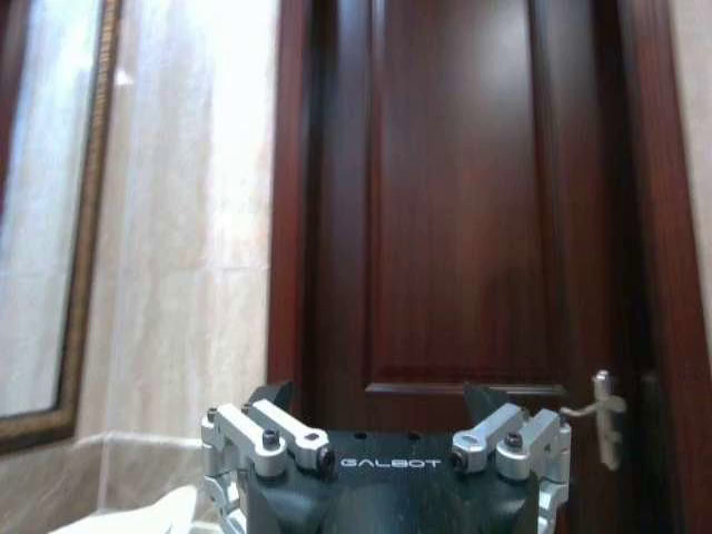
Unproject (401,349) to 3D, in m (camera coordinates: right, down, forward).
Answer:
(0.094, 0.131, 0.826)

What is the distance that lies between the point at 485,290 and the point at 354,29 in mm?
611

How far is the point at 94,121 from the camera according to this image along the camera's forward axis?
748 mm

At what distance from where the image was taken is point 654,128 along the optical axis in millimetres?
683

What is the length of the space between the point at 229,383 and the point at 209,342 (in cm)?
8.4

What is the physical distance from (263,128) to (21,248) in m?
0.65

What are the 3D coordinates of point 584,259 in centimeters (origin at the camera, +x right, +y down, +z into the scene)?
(48.3, -2.2, 77.4)

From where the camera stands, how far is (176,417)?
77.9 cm

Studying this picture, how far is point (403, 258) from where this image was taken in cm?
85.4

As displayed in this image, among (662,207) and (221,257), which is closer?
(662,207)

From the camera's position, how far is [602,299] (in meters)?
0.76

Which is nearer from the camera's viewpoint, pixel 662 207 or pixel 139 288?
pixel 662 207

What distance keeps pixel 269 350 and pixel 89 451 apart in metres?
0.40

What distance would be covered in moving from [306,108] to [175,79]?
1.175 ft

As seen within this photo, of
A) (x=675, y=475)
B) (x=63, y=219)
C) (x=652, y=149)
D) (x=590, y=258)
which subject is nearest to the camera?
(x=675, y=475)

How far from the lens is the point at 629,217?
726 millimetres

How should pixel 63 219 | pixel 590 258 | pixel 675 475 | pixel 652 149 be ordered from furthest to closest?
1. pixel 63 219
2. pixel 590 258
3. pixel 652 149
4. pixel 675 475

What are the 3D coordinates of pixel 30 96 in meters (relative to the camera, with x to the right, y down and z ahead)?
(-0.864, -0.349, 0.953)

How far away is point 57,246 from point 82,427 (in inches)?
14.46

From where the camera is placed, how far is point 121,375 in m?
0.81

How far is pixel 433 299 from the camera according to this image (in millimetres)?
828

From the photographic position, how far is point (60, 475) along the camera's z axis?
2.240 ft
